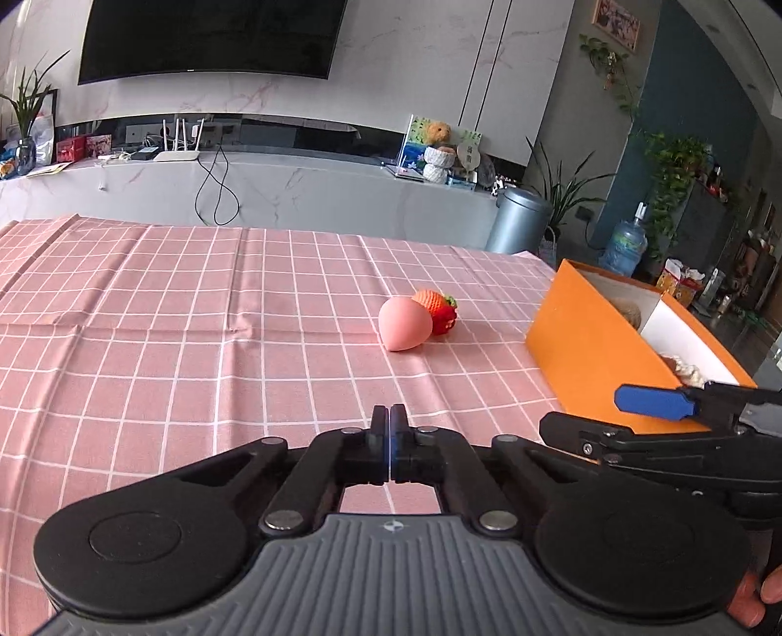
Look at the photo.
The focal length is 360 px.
The crocheted strawberry at (441, 307) has a depth from the camera of 0.379m.
Measured across, the pink egg-shaped toy at (405, 321) comes to 0.051m.
In the real scene, the orange box at (587, 352) and the pink egg-shaped toy at (405, 321) are separated by 0.179m, point to point.
